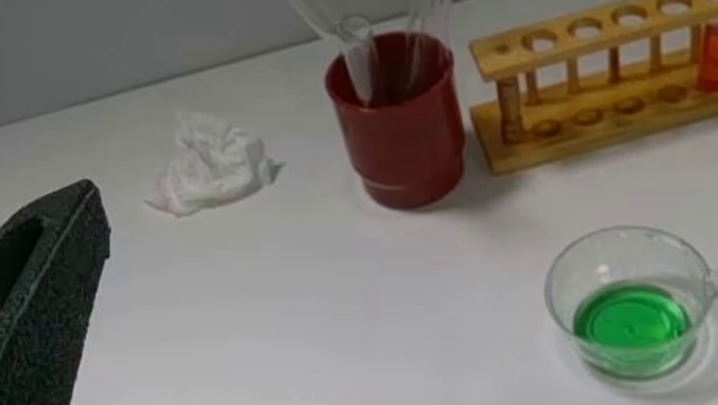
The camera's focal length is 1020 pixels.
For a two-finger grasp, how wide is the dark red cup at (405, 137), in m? 0.071
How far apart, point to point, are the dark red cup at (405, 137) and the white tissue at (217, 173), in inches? 6.2
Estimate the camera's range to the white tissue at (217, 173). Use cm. 70.3
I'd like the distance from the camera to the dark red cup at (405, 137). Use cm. 61.8
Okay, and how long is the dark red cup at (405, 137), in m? 0.112
